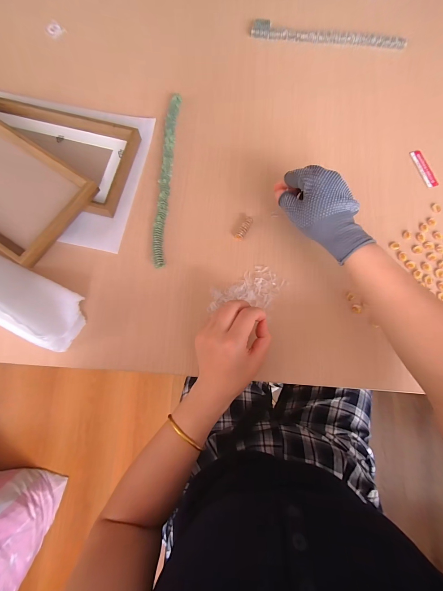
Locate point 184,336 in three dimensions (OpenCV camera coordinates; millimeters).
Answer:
(-52, 57, 364)

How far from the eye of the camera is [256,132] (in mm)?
442

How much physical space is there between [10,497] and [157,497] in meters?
0.87

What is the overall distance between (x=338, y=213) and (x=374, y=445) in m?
1.09

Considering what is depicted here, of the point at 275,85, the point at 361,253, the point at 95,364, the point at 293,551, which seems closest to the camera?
the point at 293,551

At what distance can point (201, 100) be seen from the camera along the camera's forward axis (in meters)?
0.46

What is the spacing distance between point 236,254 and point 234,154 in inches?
7.02

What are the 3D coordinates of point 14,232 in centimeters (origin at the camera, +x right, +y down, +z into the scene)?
(-28.5, -8.6, 35.7)

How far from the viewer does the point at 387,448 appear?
991mm

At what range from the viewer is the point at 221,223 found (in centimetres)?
41.2

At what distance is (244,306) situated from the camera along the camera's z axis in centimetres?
31.3

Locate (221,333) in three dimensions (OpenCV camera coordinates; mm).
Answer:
(0, 43, 295)

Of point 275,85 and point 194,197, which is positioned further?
point 275,85

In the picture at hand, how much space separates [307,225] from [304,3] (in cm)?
52.1

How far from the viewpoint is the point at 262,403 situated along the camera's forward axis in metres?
0.54

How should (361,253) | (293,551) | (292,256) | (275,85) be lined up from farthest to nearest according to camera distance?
(275,85) → (292,256) → (361,253) → (293,551)

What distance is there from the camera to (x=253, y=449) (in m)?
0.42

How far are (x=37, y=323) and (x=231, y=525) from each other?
29.9cm

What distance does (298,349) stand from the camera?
36.9cm

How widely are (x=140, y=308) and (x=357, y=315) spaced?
31.4cm

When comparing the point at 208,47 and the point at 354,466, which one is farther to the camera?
the point at 208,47

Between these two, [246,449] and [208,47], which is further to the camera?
[208,47]

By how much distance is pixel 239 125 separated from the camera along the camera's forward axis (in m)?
0.45
